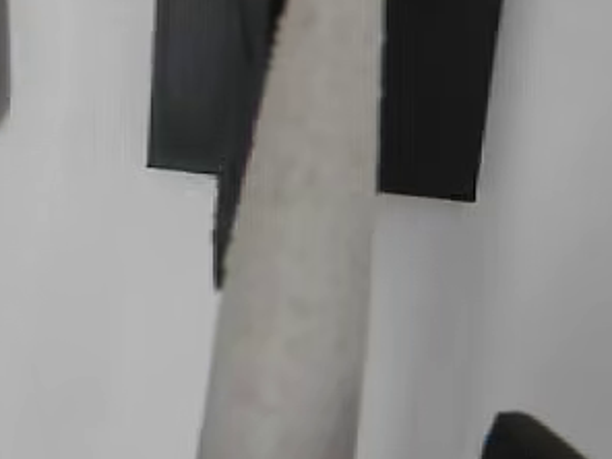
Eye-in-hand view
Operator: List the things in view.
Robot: Long pale object, black flat shapes, whitish surface, dark object at the lower right, grey bit at the upper left edge
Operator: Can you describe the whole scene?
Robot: A long, pale grey-beige object with a slightly mottled surface runs from the top of the view to the bottom, widening as it goes down. Behind it is a plain whitish surface with a flat black shape showing on either side of the pale object near the top. Part of another dark object pokes in at the lower right corner, and a bit of something grey shows at the upper left edge.
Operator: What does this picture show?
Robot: It shows a blurry close-up of a long, pale, mottled object in front of a whitish surface with black areas at the top.
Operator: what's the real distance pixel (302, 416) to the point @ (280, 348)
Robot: approximately 0.008 m
